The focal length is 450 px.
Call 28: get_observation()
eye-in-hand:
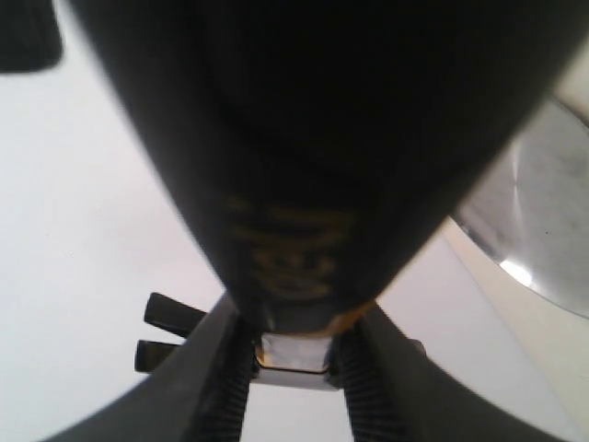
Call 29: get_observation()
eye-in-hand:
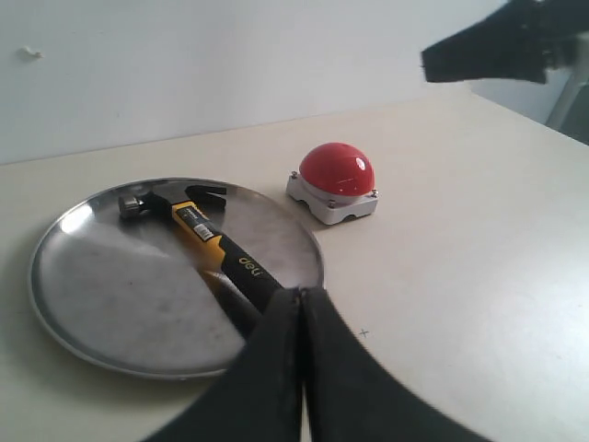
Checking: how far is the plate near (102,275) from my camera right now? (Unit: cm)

40.6 centimeters

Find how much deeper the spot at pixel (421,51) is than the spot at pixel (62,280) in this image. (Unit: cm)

48.8 centimeters

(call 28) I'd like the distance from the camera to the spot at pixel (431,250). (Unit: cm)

64.3 centimeters

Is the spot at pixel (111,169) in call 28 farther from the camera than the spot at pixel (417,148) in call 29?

No

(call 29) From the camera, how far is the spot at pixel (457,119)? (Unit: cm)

90.7 centimeters

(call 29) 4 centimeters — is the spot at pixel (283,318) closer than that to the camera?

No

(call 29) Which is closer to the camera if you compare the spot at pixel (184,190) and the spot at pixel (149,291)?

The spot at pixel (149,291)

